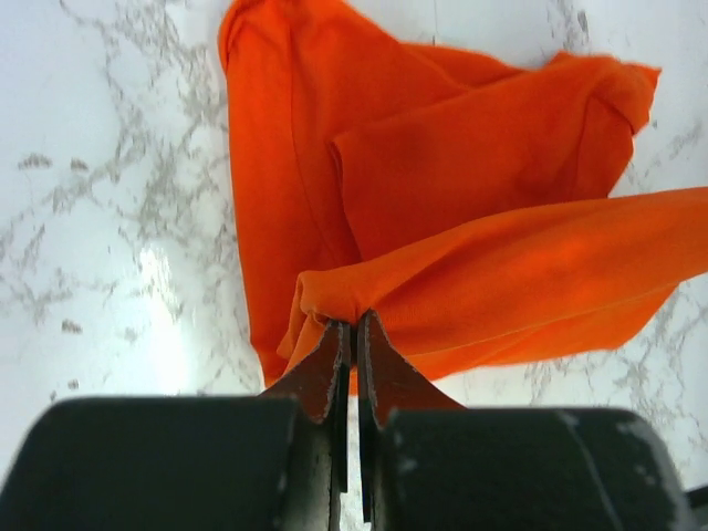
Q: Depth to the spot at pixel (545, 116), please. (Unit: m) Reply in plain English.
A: The distance between the lens and the spot at pixel (545, 116) is 0.273 meters.
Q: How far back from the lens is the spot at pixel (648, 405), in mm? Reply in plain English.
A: The camera is separated from the spot at pixel (648, 405) by 351 millimeters.
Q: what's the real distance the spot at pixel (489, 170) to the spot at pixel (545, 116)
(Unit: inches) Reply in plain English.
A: A string stretched from the spot at pixel (489, 170) to the spot at pixel (545, 116) would measure 1.9 inches.
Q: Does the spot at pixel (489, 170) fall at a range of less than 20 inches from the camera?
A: yes
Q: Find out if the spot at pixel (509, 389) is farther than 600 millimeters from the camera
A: no
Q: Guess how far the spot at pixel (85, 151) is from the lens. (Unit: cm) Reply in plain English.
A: The depth of the spot at pixel (85, 151) is 23.6 centimeters.
